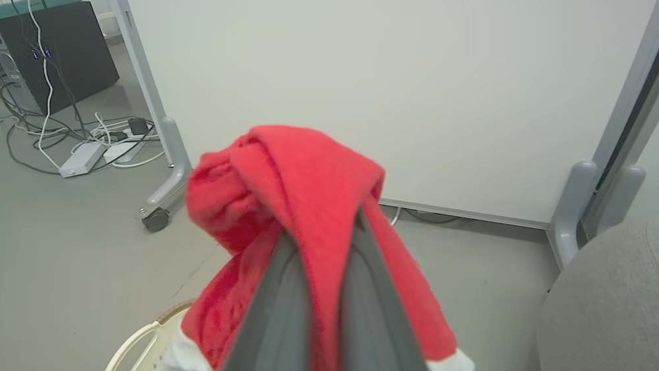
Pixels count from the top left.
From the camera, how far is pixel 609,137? 54.1 centimeters
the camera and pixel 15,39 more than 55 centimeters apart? yep
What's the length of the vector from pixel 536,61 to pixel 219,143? 71.5 centimeters
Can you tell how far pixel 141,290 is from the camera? 70.0 centimeters
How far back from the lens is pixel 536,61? 50.3 centimeters
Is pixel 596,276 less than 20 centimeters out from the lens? nope
